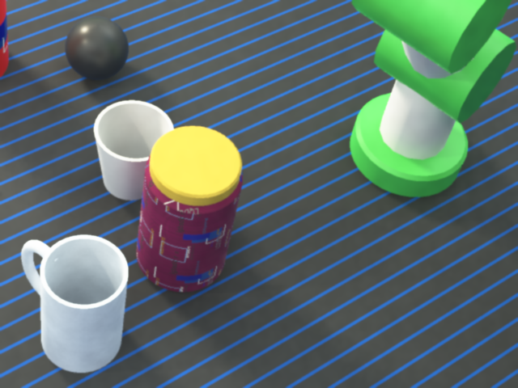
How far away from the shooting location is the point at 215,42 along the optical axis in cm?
123.1

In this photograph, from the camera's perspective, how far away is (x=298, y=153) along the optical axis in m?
1.150

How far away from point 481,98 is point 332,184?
0.585ft

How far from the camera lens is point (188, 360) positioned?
0.984m

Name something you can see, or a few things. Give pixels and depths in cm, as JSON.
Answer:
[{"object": "ball", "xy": [96, 48], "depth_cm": 112.0}, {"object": "mug", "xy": [79, 283], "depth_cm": 97.0}]

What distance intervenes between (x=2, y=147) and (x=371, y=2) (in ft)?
1.376

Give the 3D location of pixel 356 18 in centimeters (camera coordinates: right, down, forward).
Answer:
(11.5, -20.8, 129.0)

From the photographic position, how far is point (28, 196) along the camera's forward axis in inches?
41.99

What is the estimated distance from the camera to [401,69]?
3.398 feet

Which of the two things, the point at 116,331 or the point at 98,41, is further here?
the point at 98,41

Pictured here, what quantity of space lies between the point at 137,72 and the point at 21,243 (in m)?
0.254

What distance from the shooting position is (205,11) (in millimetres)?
1259

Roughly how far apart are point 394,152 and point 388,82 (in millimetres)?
138

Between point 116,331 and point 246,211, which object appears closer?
point 116,331

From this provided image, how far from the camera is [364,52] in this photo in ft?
4.126

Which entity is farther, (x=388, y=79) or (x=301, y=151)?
(x=388, y=79)

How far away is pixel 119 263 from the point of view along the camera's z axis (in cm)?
91.8

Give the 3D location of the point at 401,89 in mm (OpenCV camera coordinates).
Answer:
(140, -103, 1073)
